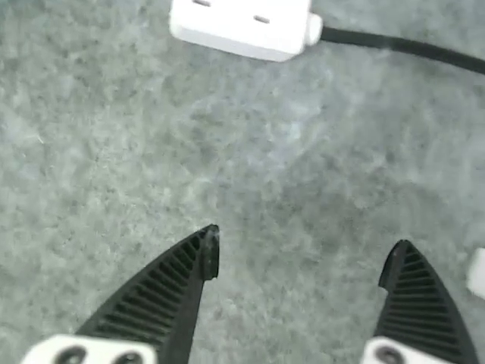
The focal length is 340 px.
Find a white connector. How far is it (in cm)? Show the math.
Pixel: (261, 29)
Opposite edges: (170, 30), (320, 30)
Size in the image = 320 - 170 = 150 px
True size: about 5.9 cm
Distance from the camera = focal length * true size / size in the image = 340 * 5.9 / 150 = 13.4 cm
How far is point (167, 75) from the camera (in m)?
0.142
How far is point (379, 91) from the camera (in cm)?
15.2
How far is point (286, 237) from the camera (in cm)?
15.4
